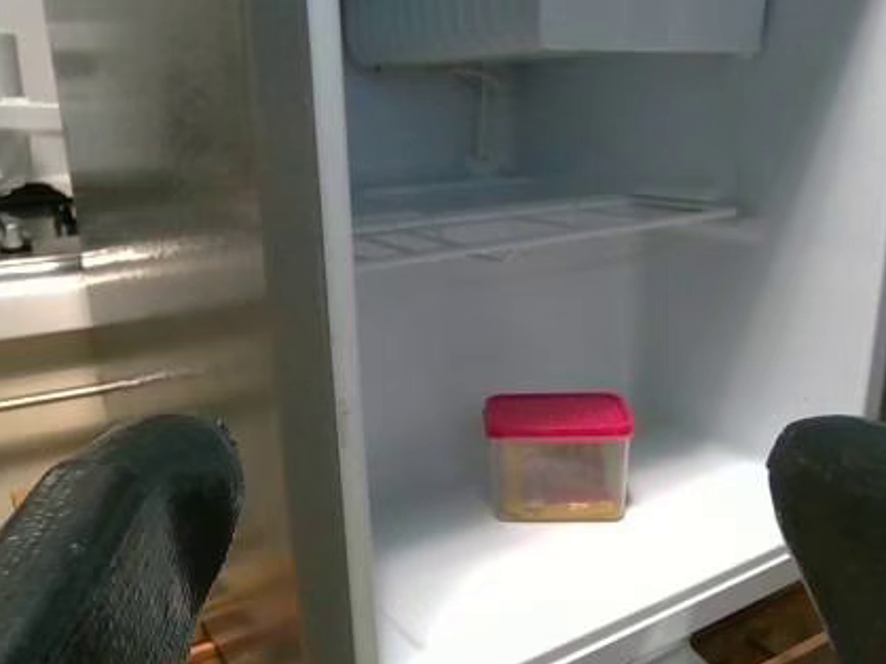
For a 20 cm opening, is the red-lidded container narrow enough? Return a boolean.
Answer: True
